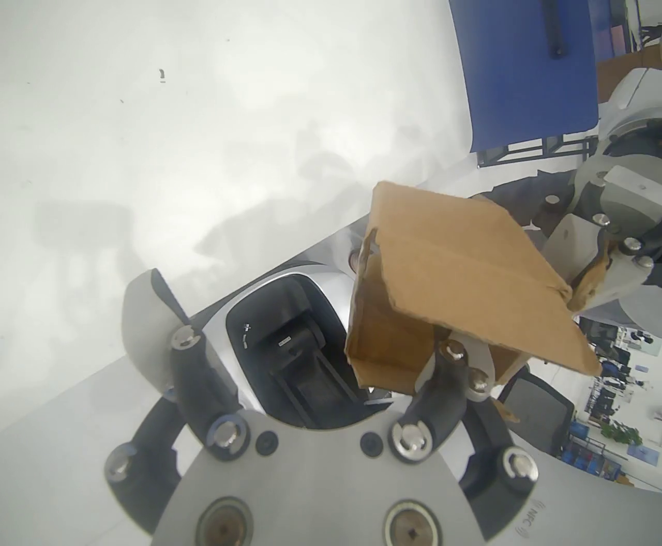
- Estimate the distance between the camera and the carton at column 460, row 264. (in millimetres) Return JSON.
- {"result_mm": 105}
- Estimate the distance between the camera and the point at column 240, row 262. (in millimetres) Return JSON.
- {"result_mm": 275}
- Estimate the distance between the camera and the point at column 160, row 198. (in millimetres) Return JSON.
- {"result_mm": 225}
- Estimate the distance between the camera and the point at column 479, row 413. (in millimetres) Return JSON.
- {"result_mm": 73}
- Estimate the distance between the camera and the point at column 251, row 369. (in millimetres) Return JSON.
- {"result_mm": 615}
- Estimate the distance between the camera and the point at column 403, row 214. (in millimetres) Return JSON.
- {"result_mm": 130}
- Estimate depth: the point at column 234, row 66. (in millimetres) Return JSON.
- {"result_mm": 240}
